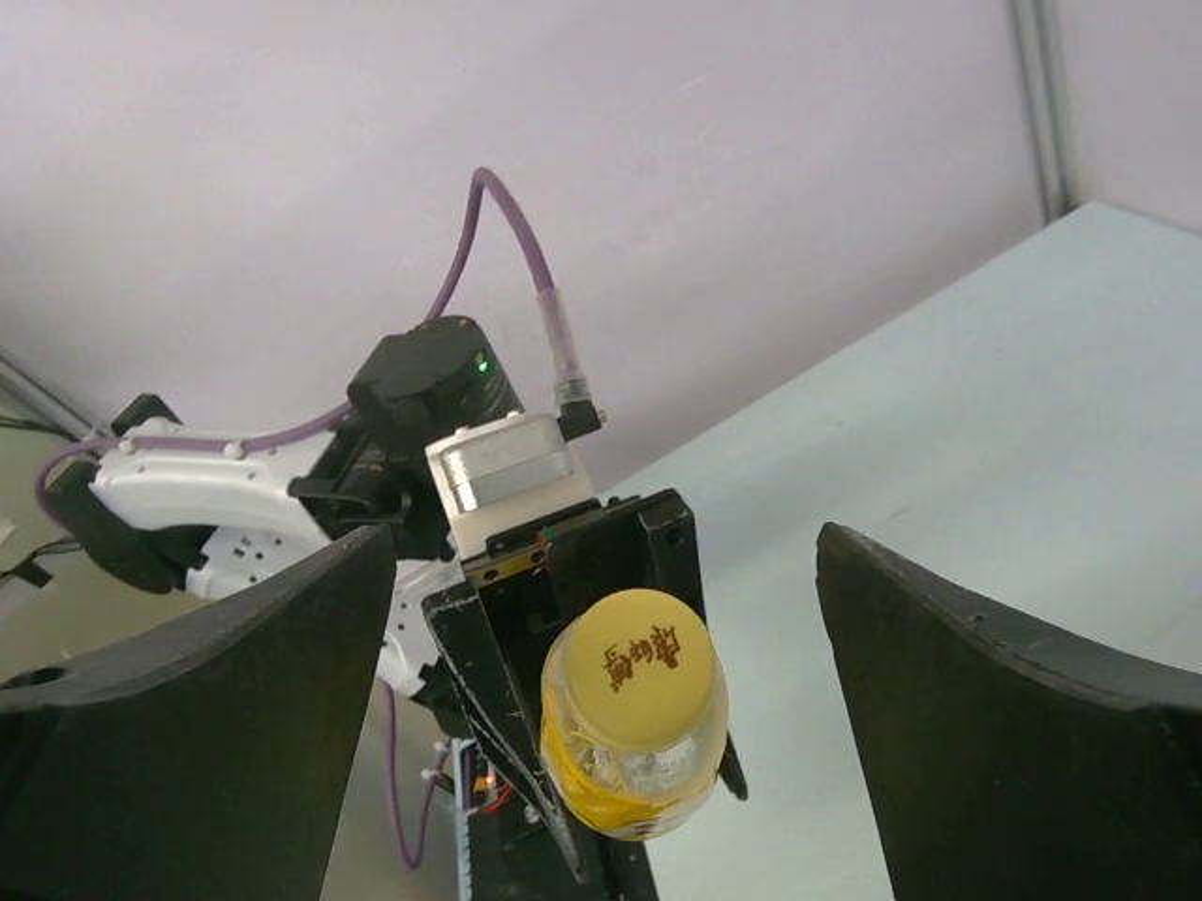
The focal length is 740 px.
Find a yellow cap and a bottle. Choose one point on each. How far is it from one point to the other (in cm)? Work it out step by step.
Yellow cap: at (641, 657), depth ≈ 14.7 cm
Bottle: at (635, 708), depth ≈ 14.4 cm
Gap across the image ≈ 0.9 cm
Depth gap = 14.7 - 14.4 = 0.3 cm
Total distance = √(gap across the image² + depth gap²) = √(0.9² + 0.3²) = 0.9 cm
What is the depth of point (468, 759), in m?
0.70
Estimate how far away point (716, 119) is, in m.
0.73
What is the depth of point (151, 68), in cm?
59.9
